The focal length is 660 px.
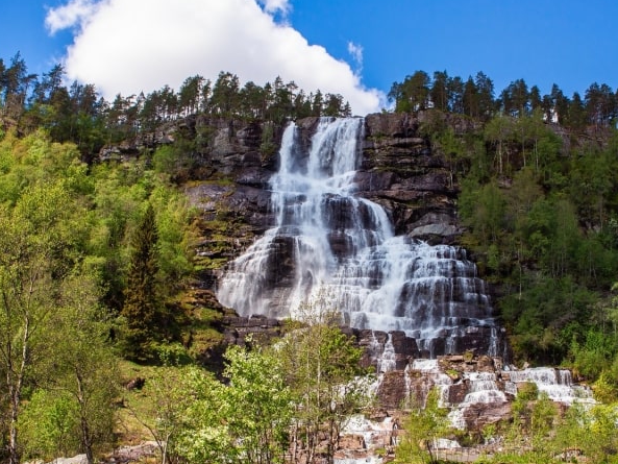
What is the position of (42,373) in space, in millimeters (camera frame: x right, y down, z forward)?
(-12406, 6633, 31357)

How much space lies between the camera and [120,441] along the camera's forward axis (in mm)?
43735

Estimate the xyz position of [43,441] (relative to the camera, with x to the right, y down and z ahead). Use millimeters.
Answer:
(-12831, 10170, 32541)

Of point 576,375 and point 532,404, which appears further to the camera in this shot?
point 576,375

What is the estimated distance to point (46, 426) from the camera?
1275 inches

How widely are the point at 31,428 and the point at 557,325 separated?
2349 inches

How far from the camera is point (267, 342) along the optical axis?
217 ft

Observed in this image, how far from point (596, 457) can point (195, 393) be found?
104 ft

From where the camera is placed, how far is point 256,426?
2377 centimetres

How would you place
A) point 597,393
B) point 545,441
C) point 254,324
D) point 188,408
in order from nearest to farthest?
1. point 188,408
2. point 545,441
3. point 597,393
4. point 254,324

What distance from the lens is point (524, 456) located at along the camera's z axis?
45.9 meters

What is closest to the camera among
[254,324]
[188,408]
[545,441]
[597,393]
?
[188,408]

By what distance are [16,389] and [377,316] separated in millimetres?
52291

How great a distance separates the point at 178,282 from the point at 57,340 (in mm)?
48981

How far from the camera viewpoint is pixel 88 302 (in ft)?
120

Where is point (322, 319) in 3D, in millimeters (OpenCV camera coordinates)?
(640, 3961, 29590)

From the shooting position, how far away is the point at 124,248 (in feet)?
246

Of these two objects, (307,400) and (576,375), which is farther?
(576,375)

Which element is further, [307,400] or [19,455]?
[19,455]

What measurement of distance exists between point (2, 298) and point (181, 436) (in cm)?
962

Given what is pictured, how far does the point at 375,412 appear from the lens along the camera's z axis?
55.7 metres

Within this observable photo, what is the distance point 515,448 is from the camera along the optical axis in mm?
48525

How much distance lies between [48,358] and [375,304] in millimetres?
51006
